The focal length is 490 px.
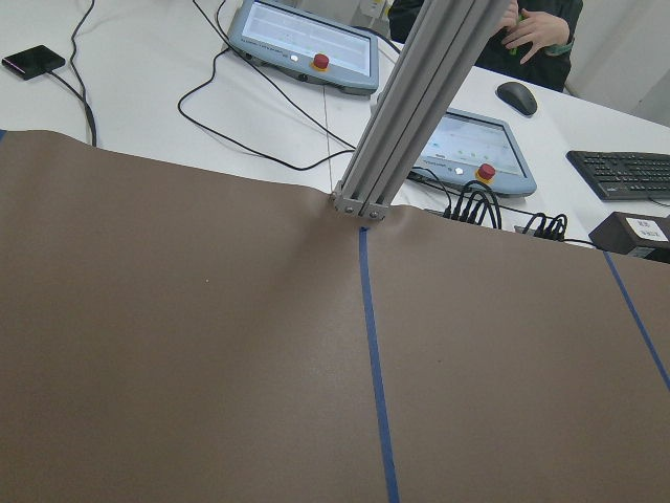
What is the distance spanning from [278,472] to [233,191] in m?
0.306

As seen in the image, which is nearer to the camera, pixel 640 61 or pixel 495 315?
pixel 495 315

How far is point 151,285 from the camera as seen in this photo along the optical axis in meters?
0.453

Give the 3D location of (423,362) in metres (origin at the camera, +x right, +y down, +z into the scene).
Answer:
(0.091, 0.111, 0.500)

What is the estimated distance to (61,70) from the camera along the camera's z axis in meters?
0.745

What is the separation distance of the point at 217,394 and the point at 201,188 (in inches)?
9.43

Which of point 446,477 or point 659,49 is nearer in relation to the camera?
point 446,477

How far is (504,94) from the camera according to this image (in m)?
1.173

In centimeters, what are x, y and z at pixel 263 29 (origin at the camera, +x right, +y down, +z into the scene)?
(-14.1, -44.0, 95.5)

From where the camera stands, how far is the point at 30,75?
0.712m

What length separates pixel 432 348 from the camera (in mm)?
514

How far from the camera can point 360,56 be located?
1014 mm

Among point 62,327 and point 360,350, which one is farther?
point 360,350

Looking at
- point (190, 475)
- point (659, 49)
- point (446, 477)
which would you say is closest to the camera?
point (190, 475)

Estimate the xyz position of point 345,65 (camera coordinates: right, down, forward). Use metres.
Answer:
(0.022, -0.376, 0.972)

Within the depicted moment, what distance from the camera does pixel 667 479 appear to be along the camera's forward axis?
0.510m

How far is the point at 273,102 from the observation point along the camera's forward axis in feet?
2.866

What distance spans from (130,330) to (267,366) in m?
0.123

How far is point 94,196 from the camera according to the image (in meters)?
0.492

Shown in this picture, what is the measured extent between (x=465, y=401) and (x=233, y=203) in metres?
0.324

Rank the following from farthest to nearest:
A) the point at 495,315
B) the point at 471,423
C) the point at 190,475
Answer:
the point at 495,315 > the point at 471,423 > the point at 190,475

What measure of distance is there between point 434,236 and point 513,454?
27.0 centimetres

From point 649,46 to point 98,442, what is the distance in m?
2.414
